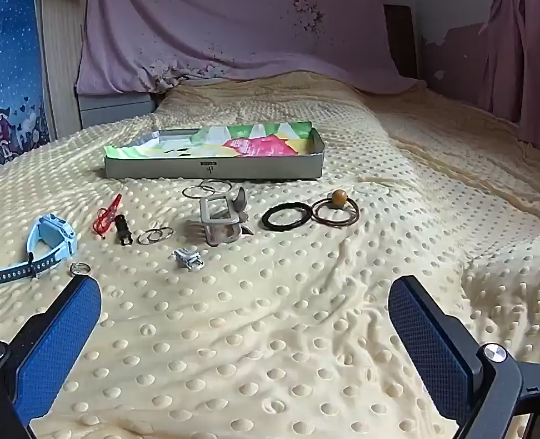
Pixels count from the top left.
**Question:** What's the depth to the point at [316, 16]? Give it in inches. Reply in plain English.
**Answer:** Along the camera's viewing axis, the point at [316, 16] is 65.4 in out.

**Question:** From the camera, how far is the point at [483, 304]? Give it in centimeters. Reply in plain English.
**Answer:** In this image, the depth of the point at [483, 304] is roughly 26.2 cm.

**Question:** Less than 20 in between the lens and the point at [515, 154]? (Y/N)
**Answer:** N

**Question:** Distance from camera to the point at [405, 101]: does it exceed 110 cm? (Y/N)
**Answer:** Y

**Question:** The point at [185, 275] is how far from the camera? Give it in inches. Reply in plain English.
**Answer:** Looking through the camera, the point at [185, 275] is about 10.9 in away.

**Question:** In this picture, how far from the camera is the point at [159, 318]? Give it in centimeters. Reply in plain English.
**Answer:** The z-distance from the camera to the point at [159, 318] is 23.1 cm.

